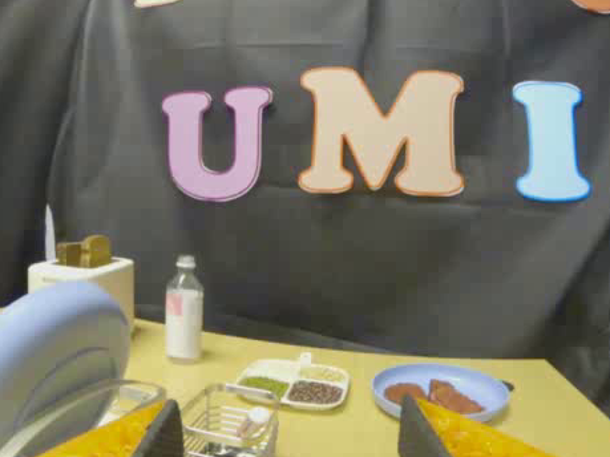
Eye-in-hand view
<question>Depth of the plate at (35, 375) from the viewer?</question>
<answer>8.0 inches</answer>
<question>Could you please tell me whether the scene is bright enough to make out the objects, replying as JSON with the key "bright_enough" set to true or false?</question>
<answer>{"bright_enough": true}</answer>
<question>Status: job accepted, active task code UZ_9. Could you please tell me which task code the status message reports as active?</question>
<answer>UZ_9</answer>
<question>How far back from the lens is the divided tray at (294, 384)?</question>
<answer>23.5 inches</answer>
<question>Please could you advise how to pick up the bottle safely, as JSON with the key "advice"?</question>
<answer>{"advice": "Grip it gently around the body, keep it upright and lift it slowly so that it does not tip or spill."}</answer>
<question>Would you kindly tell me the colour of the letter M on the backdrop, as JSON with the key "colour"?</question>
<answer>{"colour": "beige with an orange-brown edge"}</answer>
